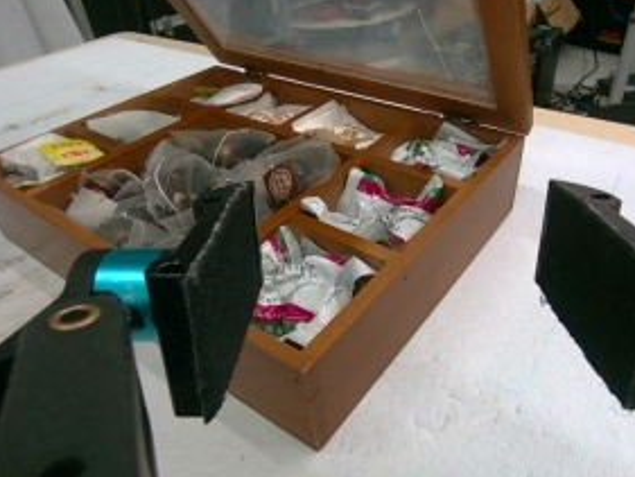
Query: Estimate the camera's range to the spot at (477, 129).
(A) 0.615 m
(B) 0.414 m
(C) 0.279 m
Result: C
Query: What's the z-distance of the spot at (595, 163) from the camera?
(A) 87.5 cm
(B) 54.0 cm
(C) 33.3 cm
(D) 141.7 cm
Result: C
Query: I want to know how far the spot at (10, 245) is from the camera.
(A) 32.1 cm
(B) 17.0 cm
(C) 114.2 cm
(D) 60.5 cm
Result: A
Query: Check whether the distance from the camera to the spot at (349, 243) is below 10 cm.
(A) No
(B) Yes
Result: A
